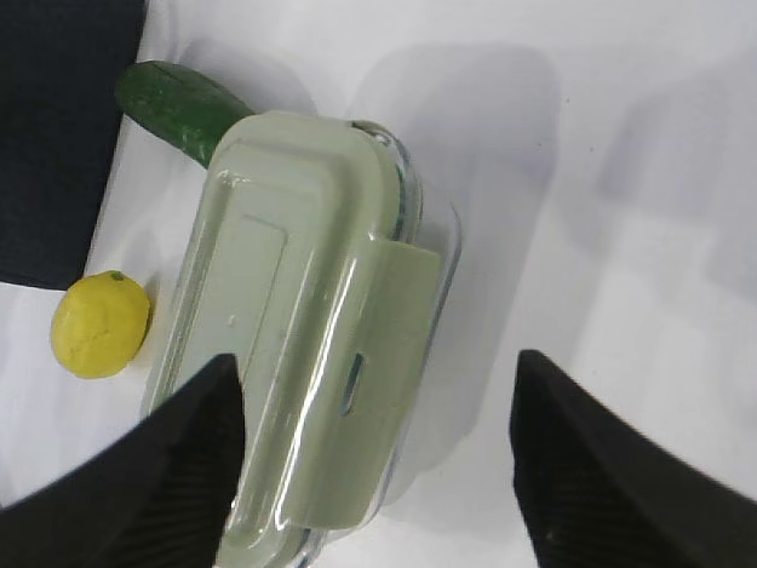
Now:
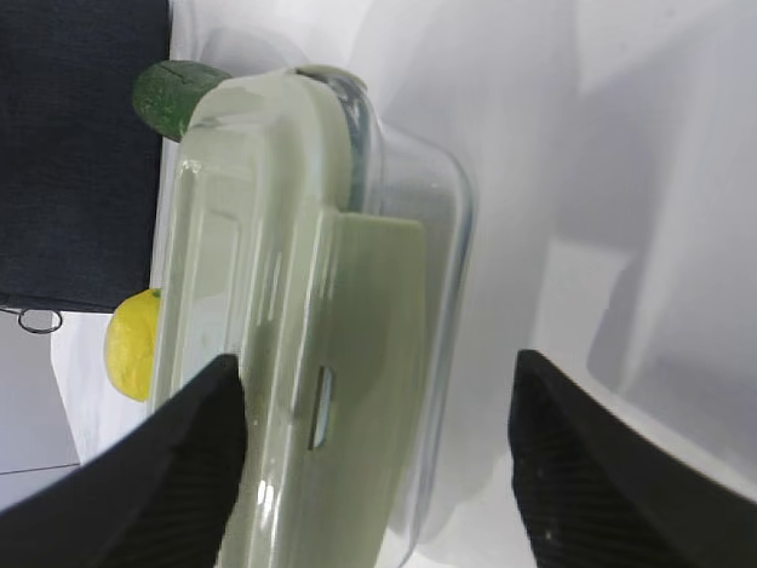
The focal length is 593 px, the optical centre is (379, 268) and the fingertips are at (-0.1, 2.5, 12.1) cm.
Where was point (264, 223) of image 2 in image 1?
[319, 239]
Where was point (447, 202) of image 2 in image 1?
[444, 236]
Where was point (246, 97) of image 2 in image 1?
[302, 133]
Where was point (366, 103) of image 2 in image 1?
[409, 159]
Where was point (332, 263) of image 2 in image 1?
[376, 278]
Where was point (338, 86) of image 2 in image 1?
[385, 141]
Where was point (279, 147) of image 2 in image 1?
[339, 182]
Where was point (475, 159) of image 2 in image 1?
[463, 205]
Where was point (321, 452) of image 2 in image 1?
[347, 416]
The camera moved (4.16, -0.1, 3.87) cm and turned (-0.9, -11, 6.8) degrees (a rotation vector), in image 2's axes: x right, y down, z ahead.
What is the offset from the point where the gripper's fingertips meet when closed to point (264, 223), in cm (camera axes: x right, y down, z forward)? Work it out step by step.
Match in image 1: (319, 239)
Lens distortion: small
Corrected for the turn = (319, 239) rotated by (0.9, 11, -6.8) degrees = (429, 230)
Disparity in x = 429 - 264 = 165 px
Pixels from centre = 429 - 379 = 50 px
Depth = (focal length * move right - pixels from centre * move ahead) / disparity = (593 * 4.16 - 50 * 3.87) / 165 = (2466.88 - 193.5) / 165 = 2273.38 / 165 = 13.8 cm
Right of the camera = (x - centre x) * depth / focal length = (264 - 379) * 13.8 / 593 = -2.7 cm
Down from the camera = (y - centre y) * depth / focal length = (223 - 268) * 13.8 / 593 = -1.0 cm
Offset = (right, down, depth) - fingertips = (-2.7, -1.0, 13.8) - (-0.1, 2.5, 12.1) = (-2.6, -3.5, 1.7) cm
Is that point where the fingertips would close? no
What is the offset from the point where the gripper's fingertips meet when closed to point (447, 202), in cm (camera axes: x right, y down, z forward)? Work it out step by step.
Match in image 1: (444, 236)
Lens distortion: small
Corrected for the turn = (444, 236) rotated by (0.9, 11, -6.8) degrees = (558, 210)
Disparity in x = 558 - 447 = 111 px
Pixels from centre = 558 - 379 = 179 px
Depth = (focal length * move right - pixels from centre * move ahead) / disparity = (593 * 4.16 - 179 * 3.87) / 111 = (2466.88 - 692.73) / 111 = 1774.15 / 111 = 16.0 cm
Right of the camera = (x - centre x) * depth / focal length = (447 - 379) * 16.0 / 593 = 1.8 cm
Down from the camera = (y - centre y) * depth / focal length = (202 - 268) * 16.0 / 593 = -1.8 cm
Offset = (right, down, depth) - fingertips = (1.8, -1.8, 16.0) - (-0.1, 2.5, 12.1) = (1.9, -4.3, 3.9) cm
Is that point where the fingertips would close? no
